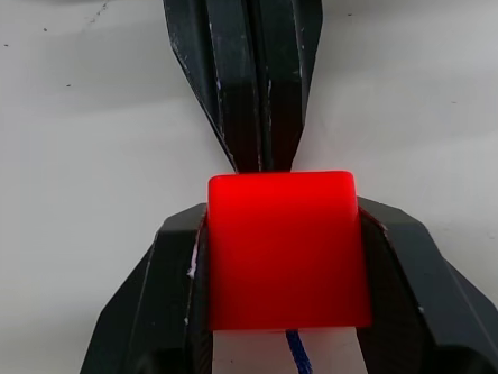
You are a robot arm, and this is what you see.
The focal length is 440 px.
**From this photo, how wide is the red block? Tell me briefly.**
Close to 1.1 inches.

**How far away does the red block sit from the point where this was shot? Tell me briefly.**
Maybe 3.2 inches.

